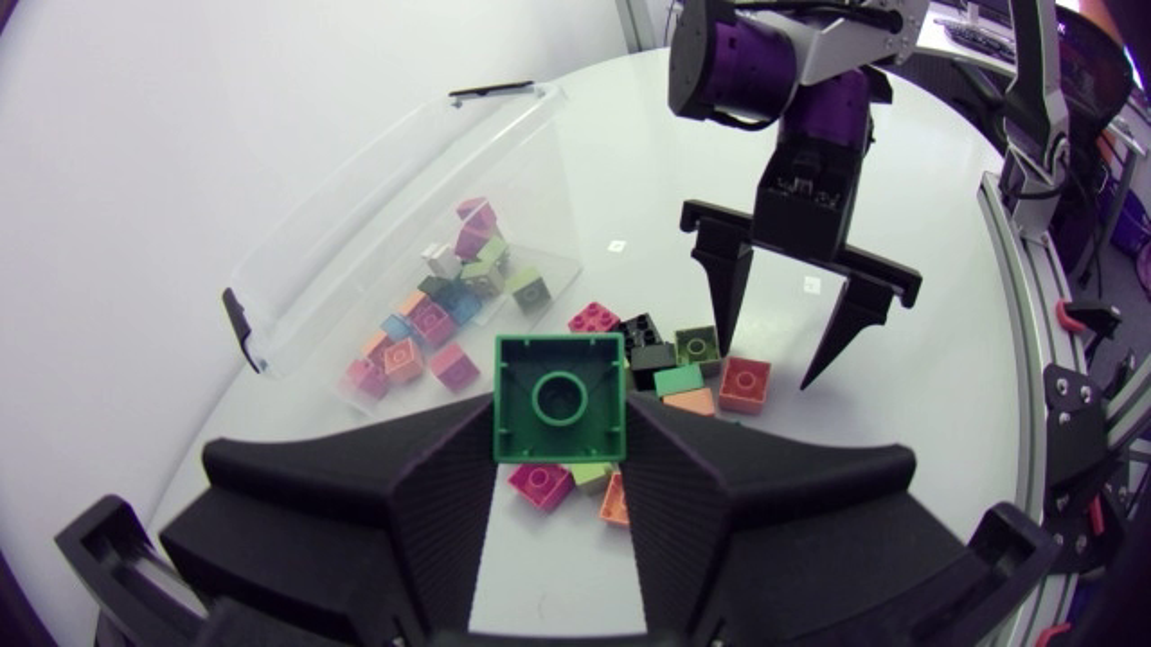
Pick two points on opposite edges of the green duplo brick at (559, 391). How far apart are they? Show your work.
True span ≈ 3.1 cm
Opposite edges: (559, 335), (559, 462)
Span in the image = 462 − 335 = 127 px
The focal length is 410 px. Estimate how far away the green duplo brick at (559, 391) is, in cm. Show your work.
Depth = focal length × true span / span in the image = 410 × 3.1 / 127 = 10.0 cm
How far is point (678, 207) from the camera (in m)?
0.421
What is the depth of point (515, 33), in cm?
82.4
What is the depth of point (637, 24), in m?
0.814
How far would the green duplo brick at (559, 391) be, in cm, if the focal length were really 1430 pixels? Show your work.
Depth = focal length × true span / span in the image = 1430 × 3.1 / 127 = 34.9 cm
